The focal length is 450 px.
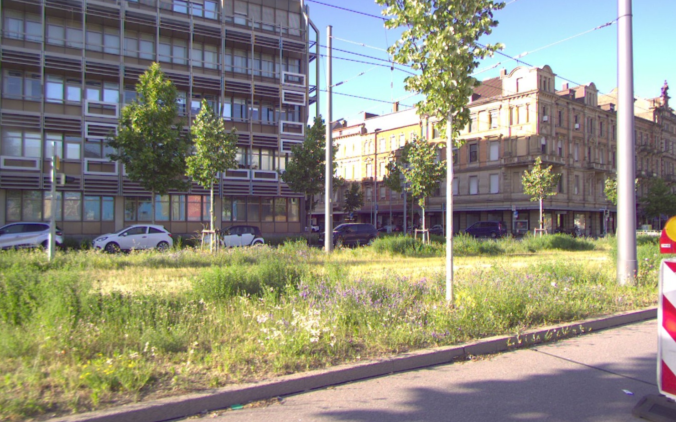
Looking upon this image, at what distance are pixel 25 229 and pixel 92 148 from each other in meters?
18.7

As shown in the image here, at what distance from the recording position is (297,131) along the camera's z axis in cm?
3887

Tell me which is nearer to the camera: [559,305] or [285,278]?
[559,305]

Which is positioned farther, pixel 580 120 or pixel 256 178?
pixel 580 120

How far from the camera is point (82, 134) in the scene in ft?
104

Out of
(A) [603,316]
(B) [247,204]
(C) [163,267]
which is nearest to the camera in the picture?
(A) [603,316]

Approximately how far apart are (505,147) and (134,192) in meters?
42.6

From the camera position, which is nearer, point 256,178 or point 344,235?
point 344,235

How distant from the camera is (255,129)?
36968 mm

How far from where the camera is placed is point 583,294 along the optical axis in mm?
7630

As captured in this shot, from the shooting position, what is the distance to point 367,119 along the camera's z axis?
7386 cm

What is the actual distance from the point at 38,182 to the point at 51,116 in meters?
4.70

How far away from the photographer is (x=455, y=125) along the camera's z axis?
711cm

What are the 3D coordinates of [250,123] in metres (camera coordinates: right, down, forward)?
(-7.36, -7.03, 36.91)

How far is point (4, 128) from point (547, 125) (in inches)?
2150

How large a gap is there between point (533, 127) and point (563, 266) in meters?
47.0

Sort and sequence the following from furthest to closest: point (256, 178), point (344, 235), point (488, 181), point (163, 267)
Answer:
point (488, 181) > point (256, 178) > point (344, 235) > point (163, 267)

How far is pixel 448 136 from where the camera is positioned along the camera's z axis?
7.05 metres

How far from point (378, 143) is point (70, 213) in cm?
4900

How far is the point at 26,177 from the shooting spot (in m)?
28.9

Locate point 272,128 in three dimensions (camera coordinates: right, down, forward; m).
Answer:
(-5.77, -6.90, 38.79)

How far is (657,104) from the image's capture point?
77035 mm

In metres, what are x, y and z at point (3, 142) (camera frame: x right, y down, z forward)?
(-22.95, -4.55, 29.27)
